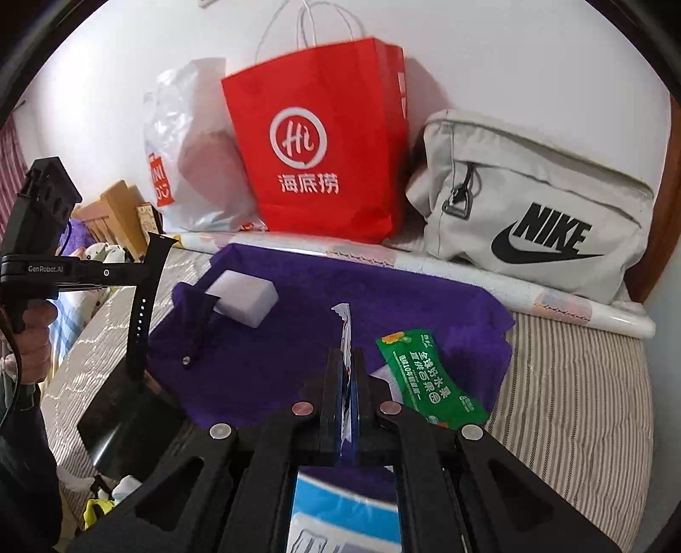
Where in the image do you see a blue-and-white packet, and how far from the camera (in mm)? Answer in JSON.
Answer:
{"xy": [341, 505], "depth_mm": 109}

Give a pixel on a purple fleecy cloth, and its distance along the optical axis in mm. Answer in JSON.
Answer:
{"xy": [349, 289], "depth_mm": 292}

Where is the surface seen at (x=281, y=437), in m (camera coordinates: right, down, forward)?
(-0.018, 0.042, 0.064)

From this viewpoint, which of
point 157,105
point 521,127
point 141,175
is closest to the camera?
point 521,127

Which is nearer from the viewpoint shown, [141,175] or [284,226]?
[284,226]

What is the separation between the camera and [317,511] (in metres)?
0.107

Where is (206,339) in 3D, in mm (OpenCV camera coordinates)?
(-163, 59, 273)

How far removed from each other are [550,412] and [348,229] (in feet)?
1.089

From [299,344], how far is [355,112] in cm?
25.8

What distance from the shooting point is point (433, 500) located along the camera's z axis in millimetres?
42

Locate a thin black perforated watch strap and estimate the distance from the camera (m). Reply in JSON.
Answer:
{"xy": [143, 305], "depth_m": 0.175}

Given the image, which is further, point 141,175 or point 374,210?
point 141,175

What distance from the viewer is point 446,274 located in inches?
10.23

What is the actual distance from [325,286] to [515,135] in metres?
0.276

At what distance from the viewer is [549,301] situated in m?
0.220

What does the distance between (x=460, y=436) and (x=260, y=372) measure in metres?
0.216

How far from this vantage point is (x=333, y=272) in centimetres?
29.6

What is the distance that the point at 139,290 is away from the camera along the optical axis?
0.172 meters

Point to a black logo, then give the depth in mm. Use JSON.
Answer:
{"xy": [537, 217], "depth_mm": 210}

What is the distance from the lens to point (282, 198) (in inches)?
14.58

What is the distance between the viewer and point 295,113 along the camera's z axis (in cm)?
26.3
